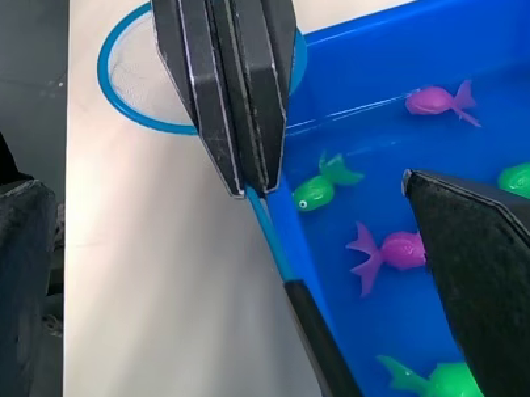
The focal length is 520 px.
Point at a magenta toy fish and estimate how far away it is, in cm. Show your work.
Position in the image: (433, 100)
Opposite edges: (414, 113), (473, 103)
Apparent size = sqrt((473 - 414)**2 + (113 - 103)**2) = 60 px
Actual size ~ 3.2 cm
Distance from the camera = focal length * actual size / apparent size = 520 * 3.2 / 60 = 27.7 cm
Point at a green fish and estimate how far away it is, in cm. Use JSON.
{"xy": [314, 193], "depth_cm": 26.7}
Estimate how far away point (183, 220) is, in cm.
31.1
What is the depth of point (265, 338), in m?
0.25
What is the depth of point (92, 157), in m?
0.36
